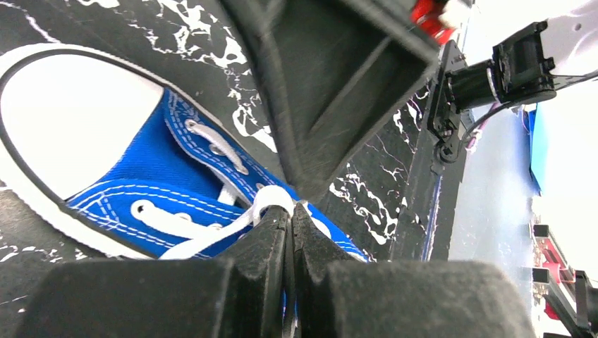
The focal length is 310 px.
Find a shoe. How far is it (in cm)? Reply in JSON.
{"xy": [125, 163], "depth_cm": 12.9}
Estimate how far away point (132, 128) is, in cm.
13.4
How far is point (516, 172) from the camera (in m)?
0.668
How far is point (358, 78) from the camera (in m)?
0.109
